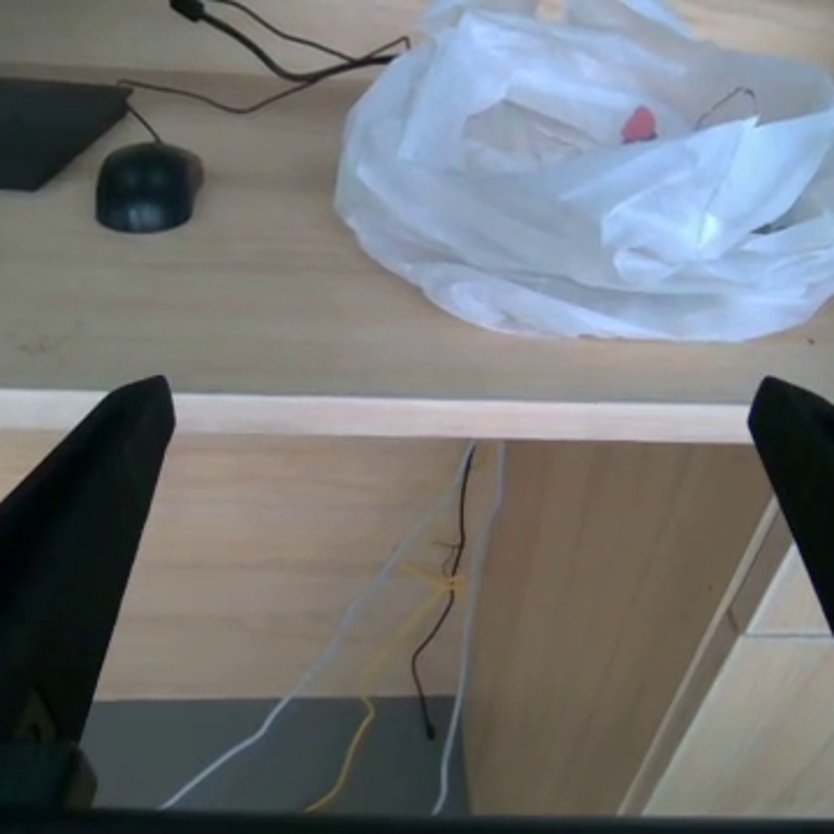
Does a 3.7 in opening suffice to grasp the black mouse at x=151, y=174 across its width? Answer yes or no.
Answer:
yes
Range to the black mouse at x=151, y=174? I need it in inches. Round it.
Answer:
16 in
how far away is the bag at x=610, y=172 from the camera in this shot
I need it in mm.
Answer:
249 mm
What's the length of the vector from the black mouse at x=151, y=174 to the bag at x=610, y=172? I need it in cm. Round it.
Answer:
27 cm
